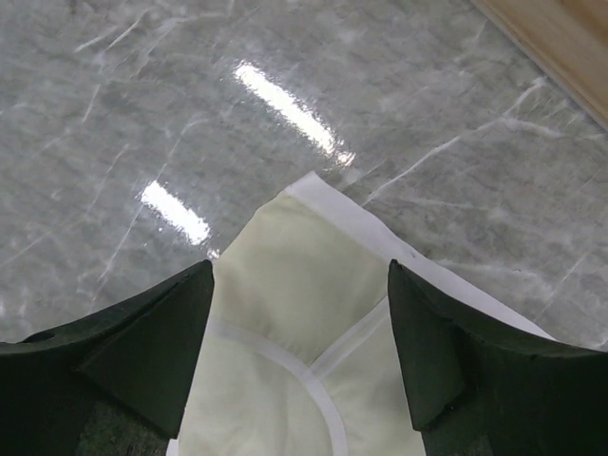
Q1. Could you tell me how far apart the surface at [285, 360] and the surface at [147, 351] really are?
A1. 0.107 m

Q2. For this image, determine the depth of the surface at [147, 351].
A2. 0.094 m

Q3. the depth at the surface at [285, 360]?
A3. 0.191 m

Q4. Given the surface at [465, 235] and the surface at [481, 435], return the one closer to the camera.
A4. the surface at [481, 435]

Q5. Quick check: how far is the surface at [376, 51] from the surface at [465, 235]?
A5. 0.097 m

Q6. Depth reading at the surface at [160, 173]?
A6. 0.185 m

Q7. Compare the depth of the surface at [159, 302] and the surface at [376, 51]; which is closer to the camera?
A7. the surface at [159, 302]

